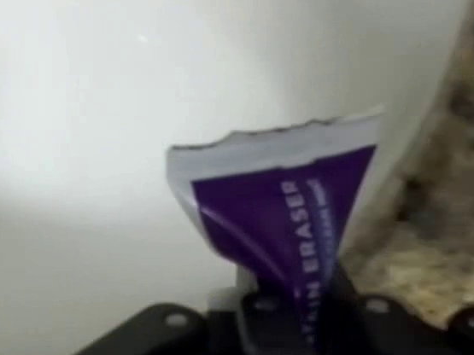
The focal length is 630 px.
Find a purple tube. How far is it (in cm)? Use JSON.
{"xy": [285, 213], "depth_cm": 12.8}
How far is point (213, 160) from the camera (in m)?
0.125
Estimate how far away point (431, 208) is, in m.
0.166
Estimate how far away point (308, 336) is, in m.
0.138
